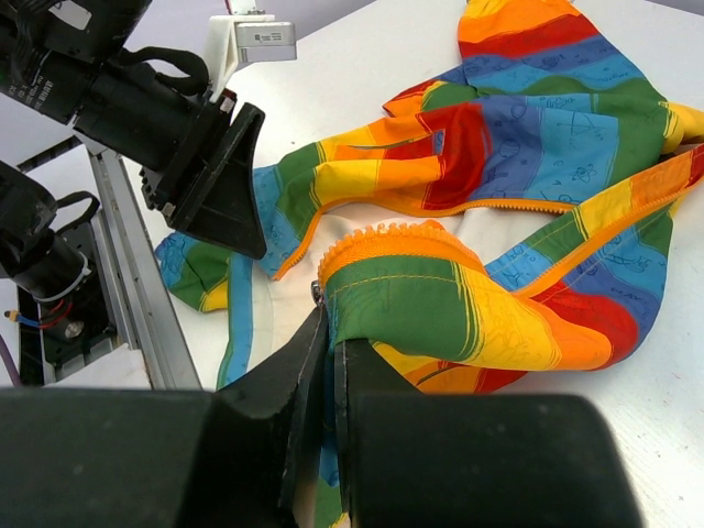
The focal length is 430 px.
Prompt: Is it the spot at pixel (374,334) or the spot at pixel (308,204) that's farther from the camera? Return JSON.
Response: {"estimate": "spot at pixel (308,204)"}

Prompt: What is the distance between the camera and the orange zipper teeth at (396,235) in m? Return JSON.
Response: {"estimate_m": 0.126}

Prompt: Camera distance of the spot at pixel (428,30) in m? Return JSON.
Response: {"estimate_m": 0.643}

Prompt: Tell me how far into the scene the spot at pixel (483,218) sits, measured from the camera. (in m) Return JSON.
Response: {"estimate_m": 0.359}

